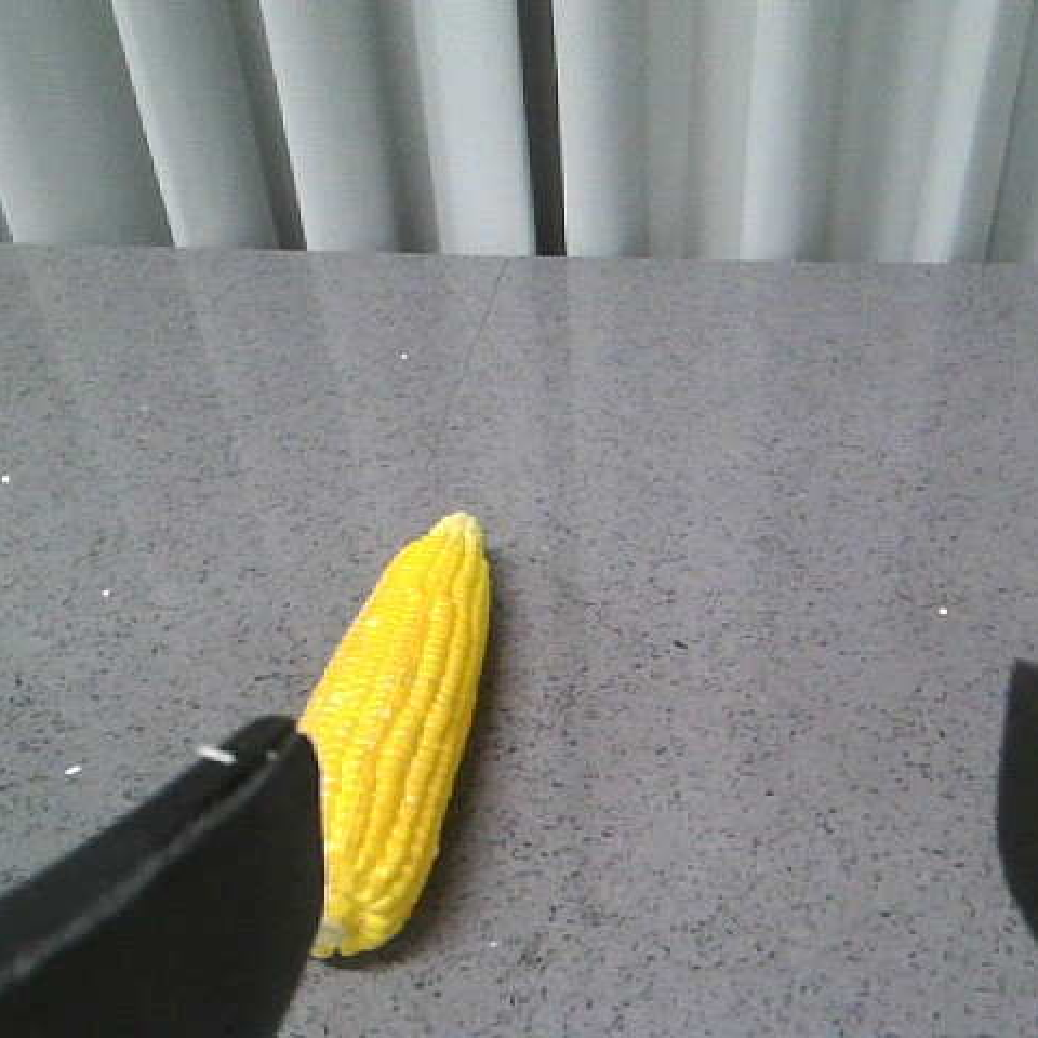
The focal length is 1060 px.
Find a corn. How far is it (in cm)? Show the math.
Pixel: (386, 719)
Edge pixels: (305, 713), (462, 753)
Size in pixels = √((462 - 305)² + (753 - 713)²) = 162 px
Physical size ≈ 4.9 cm
Depth = focal length · physical size / size in pixels = 1060 · 4.9 / 162 = 32.1 cm
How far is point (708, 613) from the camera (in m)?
0.424
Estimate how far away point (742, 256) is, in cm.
71.0
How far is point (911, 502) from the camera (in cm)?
48.4
